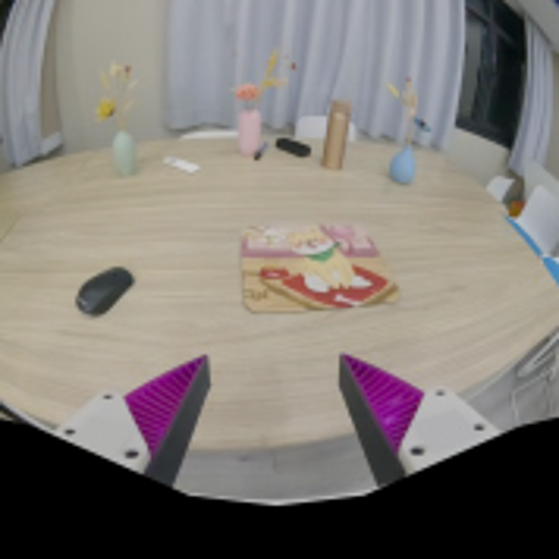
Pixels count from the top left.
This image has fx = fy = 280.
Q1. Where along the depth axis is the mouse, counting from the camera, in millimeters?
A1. 351mm.

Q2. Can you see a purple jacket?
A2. No

